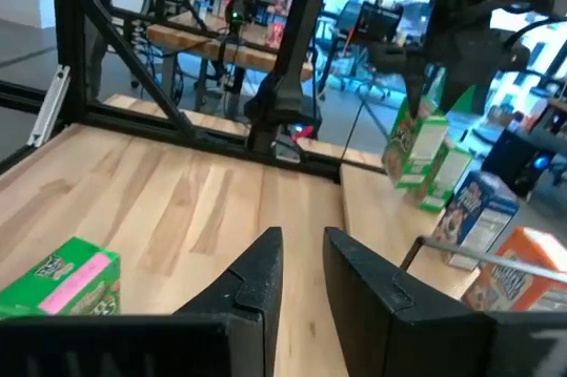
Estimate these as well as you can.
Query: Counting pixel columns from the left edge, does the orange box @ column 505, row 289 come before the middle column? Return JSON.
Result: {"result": "no"}
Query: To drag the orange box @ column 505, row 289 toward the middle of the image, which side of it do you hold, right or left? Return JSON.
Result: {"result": "left"}
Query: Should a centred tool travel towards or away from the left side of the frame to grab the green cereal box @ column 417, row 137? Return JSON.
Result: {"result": "away from"}
